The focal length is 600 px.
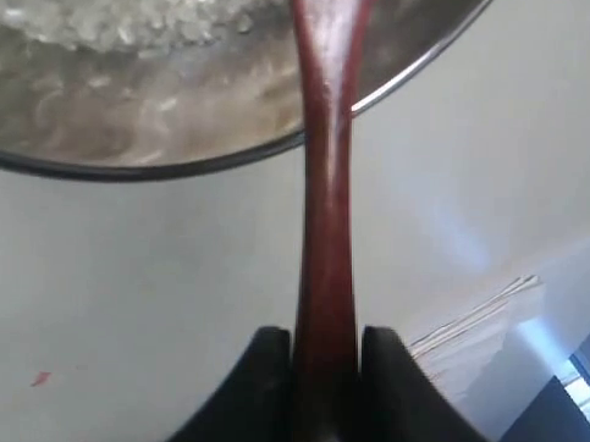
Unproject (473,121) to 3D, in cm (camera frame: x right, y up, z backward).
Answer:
(9.0, 5.0, -29.9)

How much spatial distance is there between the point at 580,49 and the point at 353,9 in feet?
0.794

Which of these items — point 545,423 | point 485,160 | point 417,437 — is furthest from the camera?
point 545,423

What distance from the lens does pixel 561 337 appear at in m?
0.860

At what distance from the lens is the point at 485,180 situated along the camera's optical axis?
35.7cm

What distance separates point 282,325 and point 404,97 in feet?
0.596

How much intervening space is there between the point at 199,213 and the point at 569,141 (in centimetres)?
24.6

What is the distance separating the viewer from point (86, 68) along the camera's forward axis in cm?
13.1

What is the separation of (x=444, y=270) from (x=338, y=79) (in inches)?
14.23

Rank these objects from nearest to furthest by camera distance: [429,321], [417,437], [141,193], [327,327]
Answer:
[417,437] → [327,327] → [141,193] → [429,321]

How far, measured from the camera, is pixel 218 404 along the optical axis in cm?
8.8

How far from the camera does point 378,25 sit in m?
0.137

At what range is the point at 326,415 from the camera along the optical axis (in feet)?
0.339

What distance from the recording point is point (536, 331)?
2.456 feet

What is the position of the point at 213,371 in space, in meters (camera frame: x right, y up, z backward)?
(-0.051, -0.095, -0.387)

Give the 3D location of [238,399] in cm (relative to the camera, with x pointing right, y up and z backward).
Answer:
(-0.8, -2.6, -8.8)

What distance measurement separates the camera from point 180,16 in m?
0.129

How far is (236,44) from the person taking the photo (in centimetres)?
14.3

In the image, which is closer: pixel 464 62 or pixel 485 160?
pixel 464 62

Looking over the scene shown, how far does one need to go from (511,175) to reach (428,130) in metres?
0.109

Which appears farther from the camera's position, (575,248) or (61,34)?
(575,248)

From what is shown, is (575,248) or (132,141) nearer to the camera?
(132,141)
